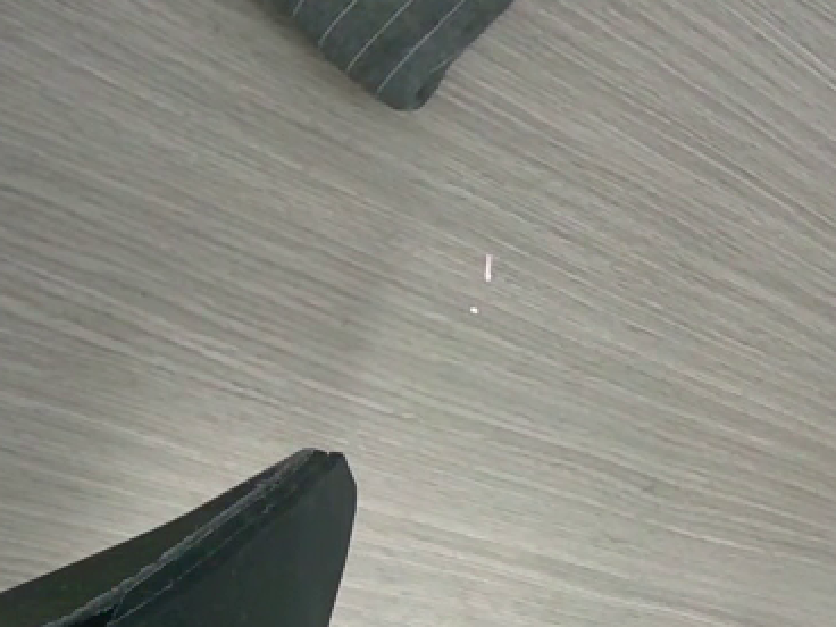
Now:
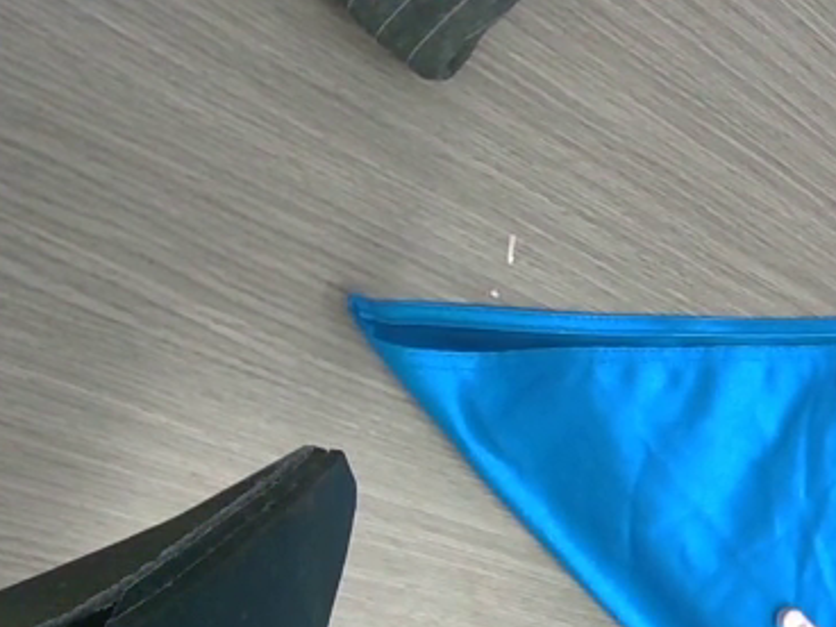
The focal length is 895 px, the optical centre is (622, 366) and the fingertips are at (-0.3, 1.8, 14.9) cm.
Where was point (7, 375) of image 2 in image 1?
[13, 406]
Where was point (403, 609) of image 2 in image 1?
[399, 616]
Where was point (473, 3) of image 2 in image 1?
[437, 36]
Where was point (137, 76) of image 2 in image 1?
[124, 120]
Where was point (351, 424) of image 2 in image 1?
[341, 439]
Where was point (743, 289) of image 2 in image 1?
[717, 296]
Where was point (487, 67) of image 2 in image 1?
[456, 95]
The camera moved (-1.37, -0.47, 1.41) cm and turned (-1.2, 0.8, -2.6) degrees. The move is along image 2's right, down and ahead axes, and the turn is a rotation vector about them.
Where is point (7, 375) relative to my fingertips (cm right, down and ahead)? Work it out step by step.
Match in image 1: (13, 406)
Lens distortion: small
Corrected for the turn = (13, 406) rotated by (1.2, -0.8, 2.6) degrees = (-6, 359)
Disparity in y = 359 - 375 = -16 px
Pixels from centre = 359 - 366 = -7 px
Depth = (focal length * move down - pixels from centre * move ahead) / disparity = (895 * (-0.47) - (-7) * 1.41) / (-16) = (-420.65 - (-9.87)) / (-16) = -410.78 / (-16) = 25.7 cm
Right of the camera ~ -17.9 cm
Down from the camera ~ 0.3 cm
From the fingertips = (right, down, depth) - fingertips = (-17.9, 0.3, 25.7) - (-0.3, 1.8, 14.9) = (-17.6, -1.5, 10.8) cm
Between the fingers? no
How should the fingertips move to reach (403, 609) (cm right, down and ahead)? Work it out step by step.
Match in image 1: (399, 616)
Lens distortion: small
Corrected for the turn = (399, 616) rotated by (1.2, -0.8, 2.6) degrees = (376, 586)
Disparity in x = 376 - 403 = -27 px
Pixels from centre = 376 - 622 = -246 px
Depth = (focal length * move right - pixels from centre * move ahead) / disparity = (895 * (-1.37) - (-246) * 1.41) / (-27) = (-1226.15 - (-346.86)) / (-27) = -879.29 / (-27) = 32.6 cm
Right of the camera ~ -8.1 cm
Down from the camera ~ 9.0 cm
From the fingertips = (right, down, depth) - fingertips = (-8.1, 9.0, 32.6) - (-0.3, 1.8, 14.9) = (-7.8, 7.2, 17.7) cm
Between the fingers? no
